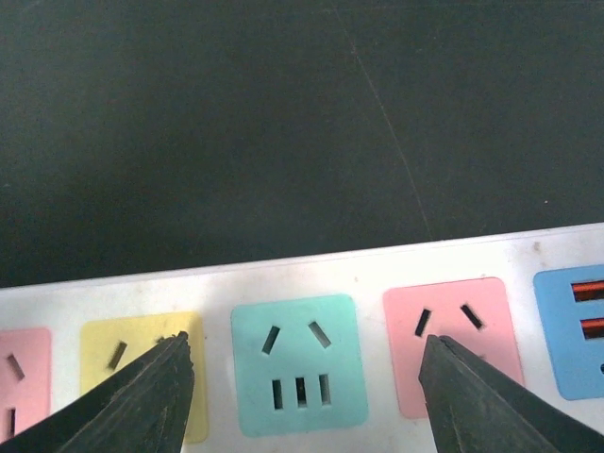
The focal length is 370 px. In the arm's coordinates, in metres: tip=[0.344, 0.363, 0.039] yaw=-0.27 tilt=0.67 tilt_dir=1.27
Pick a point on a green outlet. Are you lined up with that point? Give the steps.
Green outlet: at (299, 377)
Spot straight below the gripper: (308, 355)
Gap right in the image ≈ -0.003 m
Gap up in the image ≈ -0.006 m
Image right, in the arm's axes = (cos(yaw), sin(yaw)) = (cos(-0.27), sin(-0.27)) = (0.964, -0.267)
Image up, in the arm's axes = (-sin(yaw), cos(yaw)) = (0.267, 0.964)
Move = gap right · image right + gap up · image up = -0.003 · (0.964, -0.267) + (-0.006) · (0.267, 0.964) = (-0.004, -0.005) m
New position = tip + move = (0.344, 0.363) + (-0.004, -0.005) = (0.340, 0.358) m
Distance to move = √((-0.004)² + (-0.005)²) = 0.006 m
Lined up (within 0.02 m)? 0.006 < 0.02, so yes
